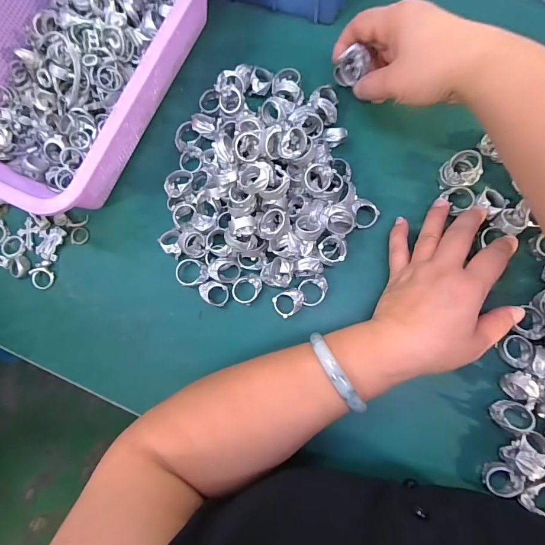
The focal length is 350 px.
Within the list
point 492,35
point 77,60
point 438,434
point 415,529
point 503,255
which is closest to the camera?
point 415,529

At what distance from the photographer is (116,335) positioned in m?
0.331

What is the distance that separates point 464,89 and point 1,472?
1476 millimetres

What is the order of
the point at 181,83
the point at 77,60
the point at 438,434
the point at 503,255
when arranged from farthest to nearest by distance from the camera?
the point at 181,83, the point at 77,60, the point at 438,434, the point at 503,255

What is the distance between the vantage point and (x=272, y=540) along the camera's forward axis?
0.190 m

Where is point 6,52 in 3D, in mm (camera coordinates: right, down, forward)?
(-283, -232, 359)

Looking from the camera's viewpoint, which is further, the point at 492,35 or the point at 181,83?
the point at 181,83

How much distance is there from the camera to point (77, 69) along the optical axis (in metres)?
0.334

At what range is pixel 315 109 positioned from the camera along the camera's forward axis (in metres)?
0.336

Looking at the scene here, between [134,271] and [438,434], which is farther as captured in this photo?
[134,271]

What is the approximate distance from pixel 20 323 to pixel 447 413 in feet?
1.355

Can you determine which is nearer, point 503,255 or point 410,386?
point 503,255

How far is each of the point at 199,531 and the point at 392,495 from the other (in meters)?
0.125

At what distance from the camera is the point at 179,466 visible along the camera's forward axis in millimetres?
234

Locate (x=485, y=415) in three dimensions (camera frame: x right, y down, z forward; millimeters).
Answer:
(175, 120, 297)

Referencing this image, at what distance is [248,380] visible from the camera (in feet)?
0.863

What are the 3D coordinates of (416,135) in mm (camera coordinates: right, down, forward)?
(137, -130, 354)

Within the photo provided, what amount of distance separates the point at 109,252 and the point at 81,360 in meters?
0.110

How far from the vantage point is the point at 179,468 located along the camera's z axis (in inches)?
9.18

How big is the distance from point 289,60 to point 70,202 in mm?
266

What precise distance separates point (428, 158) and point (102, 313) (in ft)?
1.142

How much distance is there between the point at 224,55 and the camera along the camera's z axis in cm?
37.9

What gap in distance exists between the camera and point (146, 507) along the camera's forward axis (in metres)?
0.203
